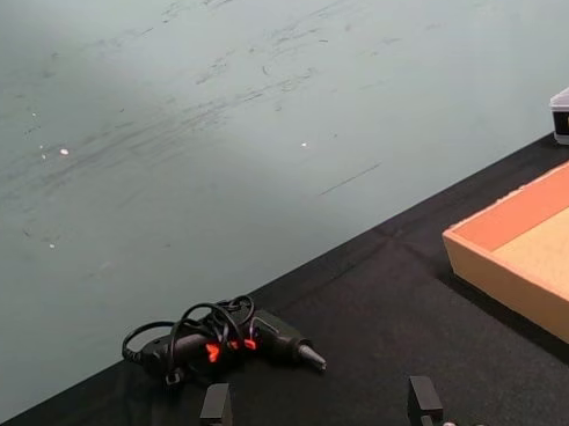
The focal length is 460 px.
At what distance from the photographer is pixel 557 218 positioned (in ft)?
1.218

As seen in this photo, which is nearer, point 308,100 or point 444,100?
point 308,100

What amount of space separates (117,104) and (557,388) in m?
0.594

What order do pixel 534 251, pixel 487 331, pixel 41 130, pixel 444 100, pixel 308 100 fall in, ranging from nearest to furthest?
pixel 487 331
pixel 534 251
pixel 41 130
pixel 308 100
pixel 444 100

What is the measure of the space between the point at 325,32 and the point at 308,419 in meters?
0.558

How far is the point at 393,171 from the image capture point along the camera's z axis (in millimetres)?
774

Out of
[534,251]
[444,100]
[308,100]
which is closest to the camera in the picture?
[534,251]

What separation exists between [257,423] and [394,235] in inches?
8.88

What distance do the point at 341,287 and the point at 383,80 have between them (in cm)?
43.3

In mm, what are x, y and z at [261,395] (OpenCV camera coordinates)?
(-16, 130, 325)

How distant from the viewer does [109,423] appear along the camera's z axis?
36.2cm

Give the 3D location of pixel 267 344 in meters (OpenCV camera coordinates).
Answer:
(-0.013, 0.100, 0.348)

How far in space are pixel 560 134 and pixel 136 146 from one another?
1.757 feet

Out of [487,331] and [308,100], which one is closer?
[487,331]

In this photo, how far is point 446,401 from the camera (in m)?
0.262

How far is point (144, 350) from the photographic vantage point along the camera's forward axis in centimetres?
34.8

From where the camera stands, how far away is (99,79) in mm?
616

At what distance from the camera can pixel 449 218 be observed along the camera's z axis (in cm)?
43.9

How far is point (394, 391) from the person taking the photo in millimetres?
282

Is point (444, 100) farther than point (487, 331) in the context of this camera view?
Yes

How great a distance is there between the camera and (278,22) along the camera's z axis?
655 millimetres

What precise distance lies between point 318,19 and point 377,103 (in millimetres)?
160

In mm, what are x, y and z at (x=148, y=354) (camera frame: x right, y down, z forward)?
(-101, 106, 342)
